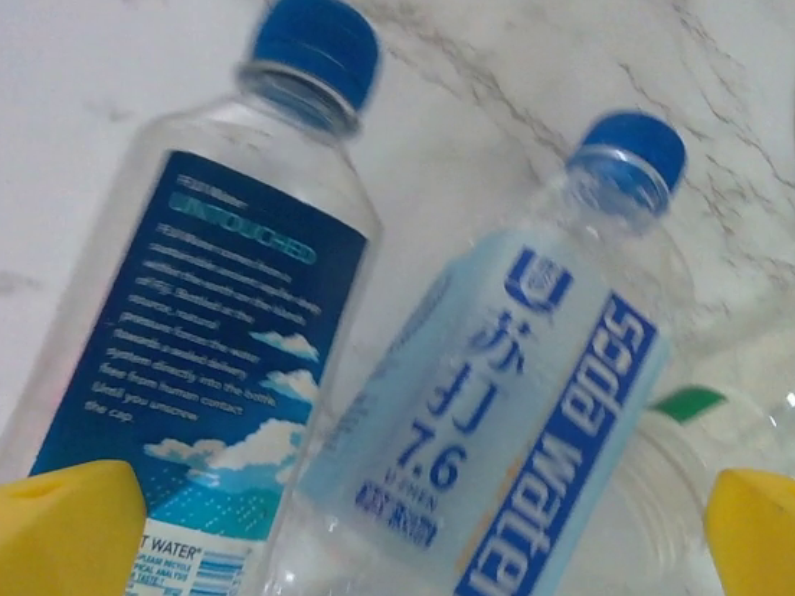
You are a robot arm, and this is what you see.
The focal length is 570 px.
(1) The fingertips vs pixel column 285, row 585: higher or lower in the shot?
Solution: higher
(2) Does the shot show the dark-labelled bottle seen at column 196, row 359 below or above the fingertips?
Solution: above
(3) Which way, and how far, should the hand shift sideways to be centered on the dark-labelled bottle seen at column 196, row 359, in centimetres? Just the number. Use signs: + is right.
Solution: -4.1
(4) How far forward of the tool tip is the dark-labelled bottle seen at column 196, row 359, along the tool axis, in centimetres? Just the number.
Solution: 1.5
